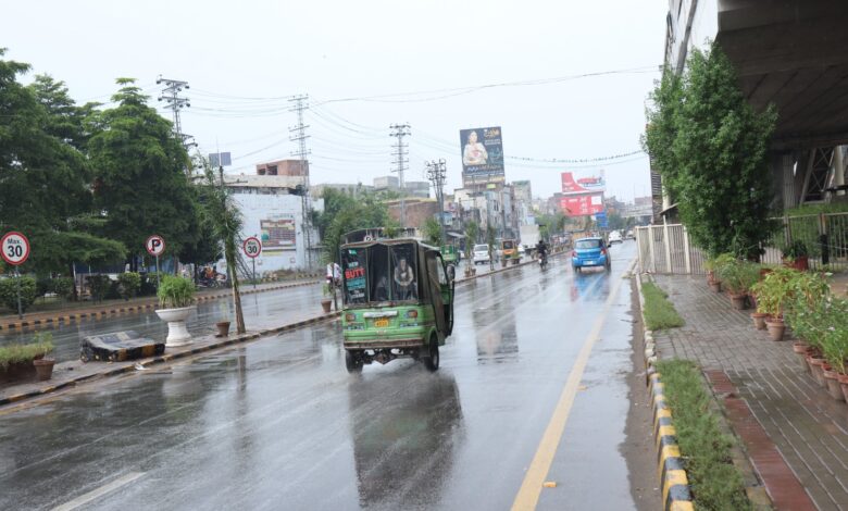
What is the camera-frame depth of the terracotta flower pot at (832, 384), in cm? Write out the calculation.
Edge pixels: (828, 368), (838, 400)
Physical span parallel to the image plane ≈ 32.3 cm
Apparent span = √((838 - 828)² + (400 - 368)²) = 34 px
Focal length ≈ 700 px
Distance from the camera = focal length · physical span / apparent span = 700 · 32.3 / 34 = 665.0 cm
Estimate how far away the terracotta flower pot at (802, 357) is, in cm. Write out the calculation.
Edge pixels: (800, 341), (804, 371)
Physical span parallel to the image plane ≈ 35.4 cm
Apparent span = √((804 - 800)² + (371 - 341)²) = 30 px
Distance from the camera = focal length · physical span / apparent span = 700 · 35.4 / 30 = 826.0 cm
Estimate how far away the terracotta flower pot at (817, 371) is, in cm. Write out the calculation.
Edge pixels: (813, 357), (823, 387)
Physical span parallel to the image plane ≈ 33.5 cm
Apparent span = √((823 - 813)² + (387 - 357)²) = 32 px
Distance from the camera = focal length · physical span / apparent span = 700 · 33.5 / 32 = 732.8 cm
